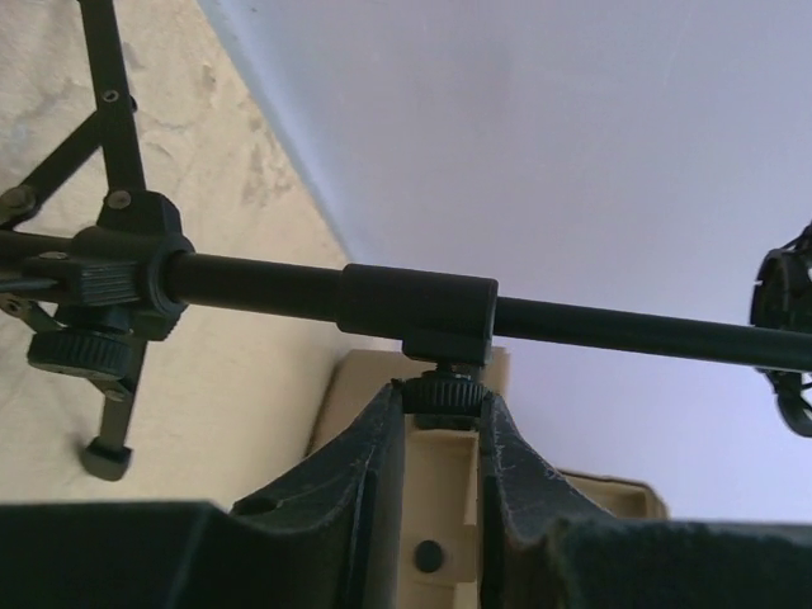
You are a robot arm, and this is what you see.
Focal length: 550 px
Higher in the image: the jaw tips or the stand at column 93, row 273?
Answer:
the stand at column 93, row 273
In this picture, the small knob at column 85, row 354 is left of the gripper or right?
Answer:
left
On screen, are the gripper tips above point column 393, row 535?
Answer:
yes
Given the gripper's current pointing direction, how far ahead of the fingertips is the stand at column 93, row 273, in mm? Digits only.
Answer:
8
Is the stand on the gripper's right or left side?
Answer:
left
